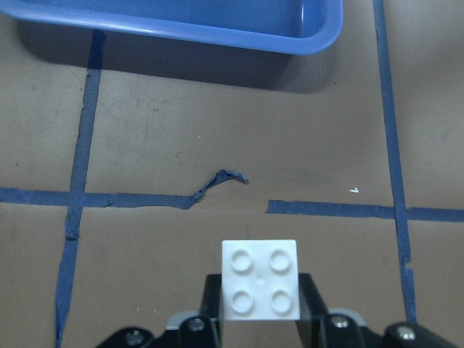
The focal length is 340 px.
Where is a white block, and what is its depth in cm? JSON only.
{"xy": [259, 268], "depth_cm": 13.8}
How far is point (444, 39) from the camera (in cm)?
30.7
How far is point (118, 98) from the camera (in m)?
0.254
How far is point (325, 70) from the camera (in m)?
0.283
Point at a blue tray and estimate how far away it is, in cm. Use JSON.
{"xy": [293, 27], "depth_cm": 28.9}
